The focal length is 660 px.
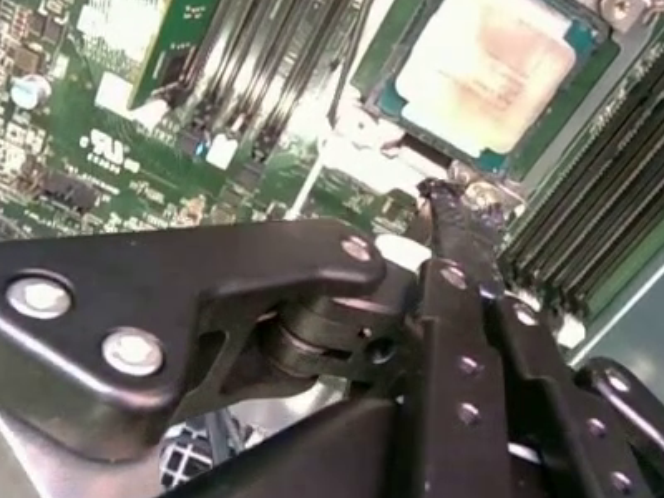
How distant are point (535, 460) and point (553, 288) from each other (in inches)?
5.91

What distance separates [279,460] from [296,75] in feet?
0.514

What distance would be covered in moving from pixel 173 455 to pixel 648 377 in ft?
0.629

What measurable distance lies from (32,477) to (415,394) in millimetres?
44

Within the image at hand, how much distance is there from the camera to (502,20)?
0.187m

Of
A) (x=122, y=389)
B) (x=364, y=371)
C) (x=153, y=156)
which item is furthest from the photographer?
(x=153, y=156)

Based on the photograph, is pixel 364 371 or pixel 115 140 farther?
pixel 115 140

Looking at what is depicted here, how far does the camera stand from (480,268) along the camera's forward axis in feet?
0.452

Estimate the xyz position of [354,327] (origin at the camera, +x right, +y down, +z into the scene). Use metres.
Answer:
(0.004, 0.013, 0.110)

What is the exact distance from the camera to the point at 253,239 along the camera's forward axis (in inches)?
4.08

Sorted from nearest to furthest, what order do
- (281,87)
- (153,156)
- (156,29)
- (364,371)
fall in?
(364,371), (156,29), (281,87), (153,156)

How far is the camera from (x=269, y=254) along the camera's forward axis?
0.335 feet

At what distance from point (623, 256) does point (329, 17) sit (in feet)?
0.420

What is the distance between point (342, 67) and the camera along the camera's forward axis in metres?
0.205

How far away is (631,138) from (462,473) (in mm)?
171

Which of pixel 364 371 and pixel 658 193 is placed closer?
pixel 364 371

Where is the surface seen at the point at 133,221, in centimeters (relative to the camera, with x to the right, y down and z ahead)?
(-7.1, -1.0, 24.5)

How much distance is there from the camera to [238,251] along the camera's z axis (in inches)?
3.90

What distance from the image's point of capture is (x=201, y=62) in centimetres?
20.7

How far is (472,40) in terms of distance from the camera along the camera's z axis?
0.191m

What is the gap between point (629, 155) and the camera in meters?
0.206

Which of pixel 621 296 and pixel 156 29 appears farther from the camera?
pixel 621 296

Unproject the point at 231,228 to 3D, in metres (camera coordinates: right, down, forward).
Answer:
(-0.015, -0.003, 0.104)
